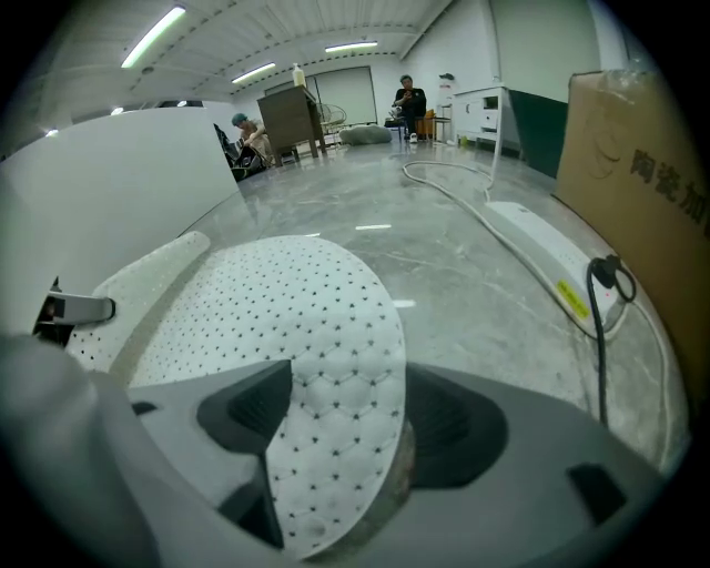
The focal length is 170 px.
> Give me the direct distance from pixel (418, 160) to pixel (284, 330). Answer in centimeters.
89.9 cm
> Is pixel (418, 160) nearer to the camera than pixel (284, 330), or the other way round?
Pretty sure it's pixel (284, 330).
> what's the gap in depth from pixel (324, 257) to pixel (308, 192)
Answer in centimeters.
24.6 cm.
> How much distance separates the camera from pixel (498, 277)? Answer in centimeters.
Somewhere near 13.9 cm.
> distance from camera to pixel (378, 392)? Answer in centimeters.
Its depth is about 9.3 cm.
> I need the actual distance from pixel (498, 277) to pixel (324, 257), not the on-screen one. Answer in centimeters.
19.3 cm
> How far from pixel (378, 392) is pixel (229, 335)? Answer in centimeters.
Straight line: 14.1 cm.
